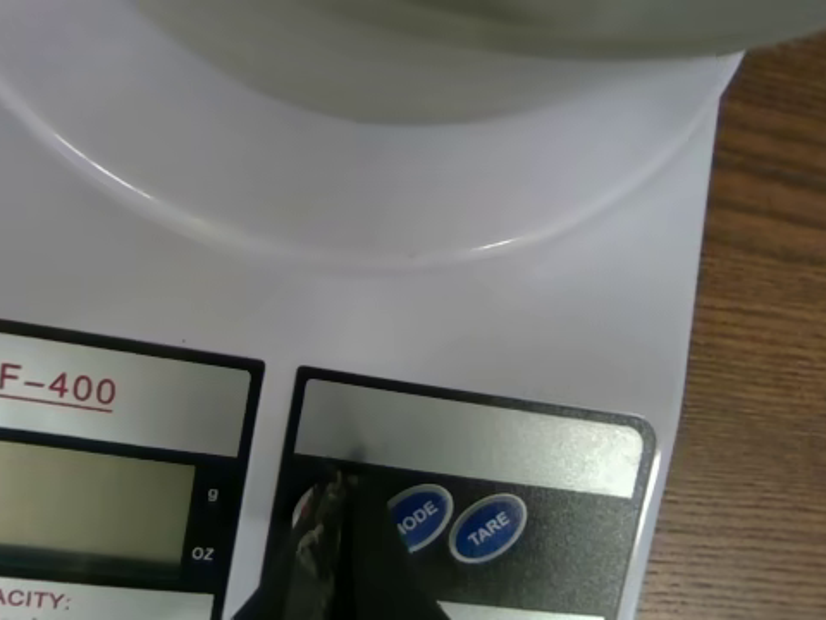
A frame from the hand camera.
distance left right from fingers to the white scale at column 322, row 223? left 0.2 inches
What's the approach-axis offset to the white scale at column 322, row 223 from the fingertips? about 0.8 inches
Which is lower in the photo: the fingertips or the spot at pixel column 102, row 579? the spot at pixel column 102, row 579
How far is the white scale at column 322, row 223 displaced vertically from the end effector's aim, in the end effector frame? up 1.7 inches
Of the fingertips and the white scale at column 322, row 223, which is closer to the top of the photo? the white scale at column 322, row 223
